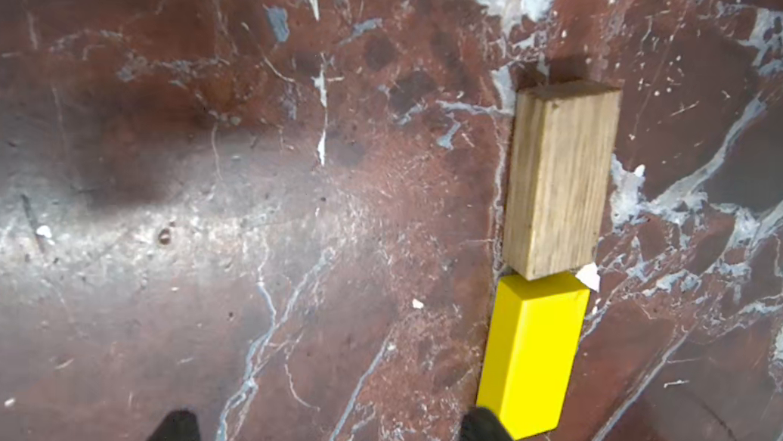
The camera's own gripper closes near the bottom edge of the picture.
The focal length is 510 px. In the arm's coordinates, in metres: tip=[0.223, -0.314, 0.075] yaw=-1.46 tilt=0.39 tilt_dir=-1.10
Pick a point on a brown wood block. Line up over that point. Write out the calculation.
Brown wood block: at (567, 116)
Where the gripper would land: (253, 259)
Gap right in the picture ≈ 0.096 m
Gap up in the picture ≈ 0.037 m
Picture right, in the arm's axes = (cos(yaw), sin(yaw)) = (cos(-1.46), sin(-1.46)) = (0.111, -0.994)
Picture up, in the arm's axes = (-sin(yaw), cos(yaw)) = (0.994, 0.111)
Move = gap right × picture right + gap up × picture up = 0.096 × (0.111, -0.994) + 0.037 × (0.994, 0.111) = (0.047, -0.091) m
New position = tip + move = (0.223, -0.314) + (0.047, -0.091) = (0.270, -0.405) m
Distance to move = √(0.047² + (-0.091)²) = 0.102 m
Lined up before moving (within 0.02 m)? 0.102 ≥ 0.02, so no
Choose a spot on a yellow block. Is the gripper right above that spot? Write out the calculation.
Yellow block: at (537, 321)
Where the gripper would land: (253, 259)
Gap right in the picture ≈ 0.096 m
Gap up in the picture ≈ -0.034 m
Picture right, in the arm's axes = (cos(yaw), sin(yaw)) = (cos(-1.46), sin(-1.46)) = (0.111, -0.994)
Picture up, in the arm's axes = (-sin(yaw), cos(yaw)) = (0.994, 0.111)
Move = gap right × picture right + gap up × picture up = 0.096 × (0.111, -0.994) + (-0.034) × (0.994, 0.111) = (-0.023, -0.099) m
New position = tip + move = (0.223, -0.314) + (-0.023, -0.099) = (0.200, -0.413) m
Distance to move = √((-0.023)² + (-0.099)²) = 0.102 m
Lined up (within 0.02 m)? 0.102 ≥ 0.02, so no
